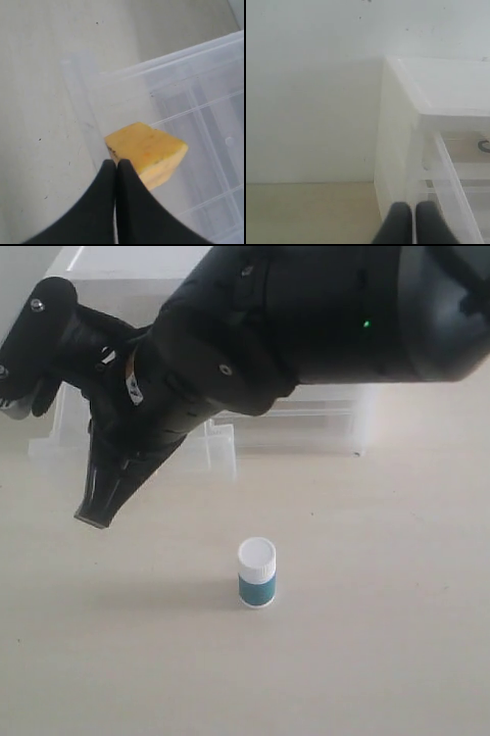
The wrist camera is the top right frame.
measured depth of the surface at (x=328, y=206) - 62 cm
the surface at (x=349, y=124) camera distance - 64 cm
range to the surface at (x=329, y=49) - 59 cm
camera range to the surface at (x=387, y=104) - 55 cm
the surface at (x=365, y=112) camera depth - 63 cm
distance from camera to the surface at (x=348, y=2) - 56 cm
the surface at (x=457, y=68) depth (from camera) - 56 cm
